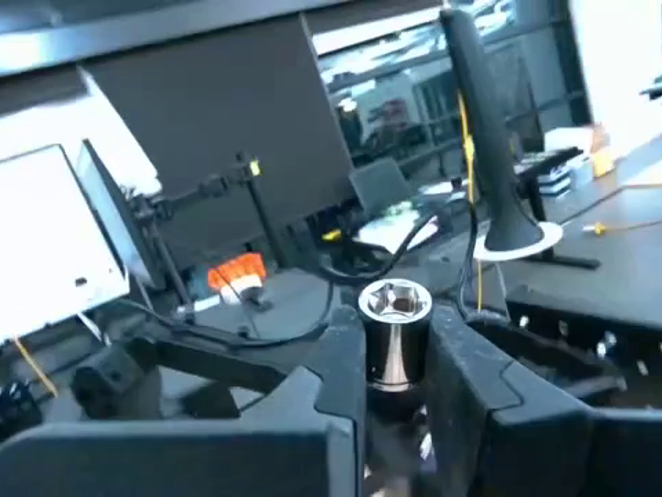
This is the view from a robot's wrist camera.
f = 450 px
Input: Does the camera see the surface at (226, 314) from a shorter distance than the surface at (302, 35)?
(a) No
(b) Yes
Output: b
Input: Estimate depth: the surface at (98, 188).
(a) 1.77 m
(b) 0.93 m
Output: b
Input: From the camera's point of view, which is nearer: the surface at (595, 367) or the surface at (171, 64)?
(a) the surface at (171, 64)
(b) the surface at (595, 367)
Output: b
